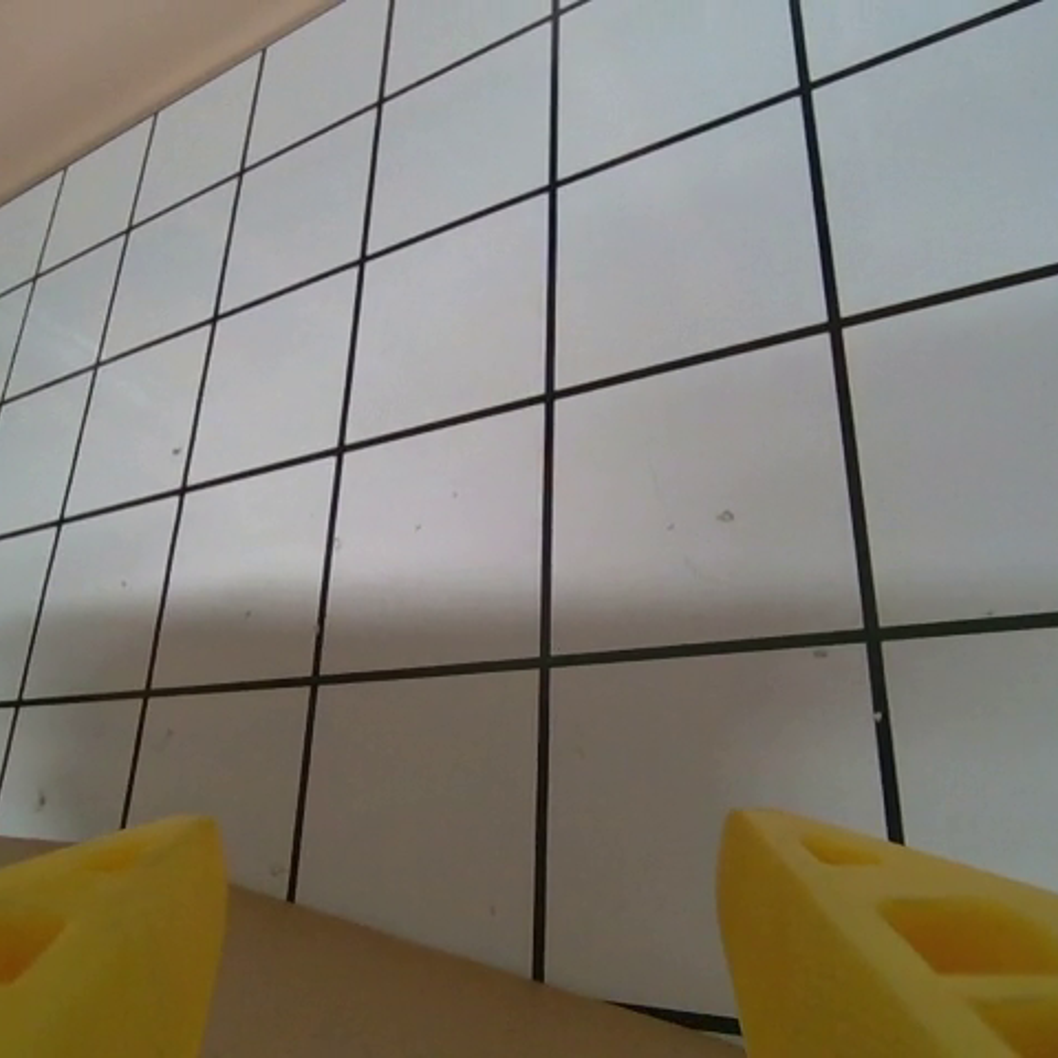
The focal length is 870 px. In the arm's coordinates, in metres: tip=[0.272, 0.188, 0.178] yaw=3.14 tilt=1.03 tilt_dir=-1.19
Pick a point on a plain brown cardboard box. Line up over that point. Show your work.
Plain brown cardboard box: pixel (391, 992)
Going straight down, the gripper lands at: (823, 914)
Error right in the picture ~ -0.100 m
Error up in the picture ~ -0.016 m
Picture right, in the arm's axes = (cos(yaw), sin(yaw)) = (cos(3.14), sin(3.14)) = (-1.000, 0.002)
Picture up, in the arm's axes = (-sin(yaw), cos(yaw)) = (-0.002, -1.000)
Move = error right * picture right + error up * picture up = -0.100 * (-1.000, 0.002) + (-0.016) * (-0.002, -1.000) = (0.100, 0.016) m
Target = tip + move = (0.272, 0.188) + (0.100, 0.016) = (0.372, 0.204) m
Distance to move = sqrt(0.100**2 + 0.016**2) = 0.101 m
Already lined up (within 0.02 m)? 0.101 >= 0.02, so no
